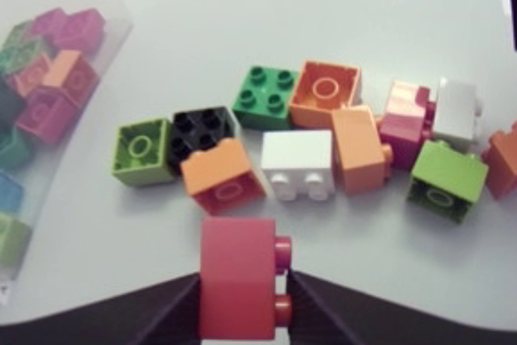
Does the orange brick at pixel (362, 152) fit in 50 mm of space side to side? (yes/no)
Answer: Yes.
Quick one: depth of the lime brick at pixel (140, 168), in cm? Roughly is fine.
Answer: Approximately 21 cm.
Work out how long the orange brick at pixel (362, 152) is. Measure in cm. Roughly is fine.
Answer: Approximately 4 cm.
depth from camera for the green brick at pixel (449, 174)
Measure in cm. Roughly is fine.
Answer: Approximately 16 cm.
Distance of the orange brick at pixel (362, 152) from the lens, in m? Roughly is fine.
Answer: Approximately 0.17 m.
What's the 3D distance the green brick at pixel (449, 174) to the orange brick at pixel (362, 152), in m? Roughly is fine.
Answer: Approximately 0.04 m.
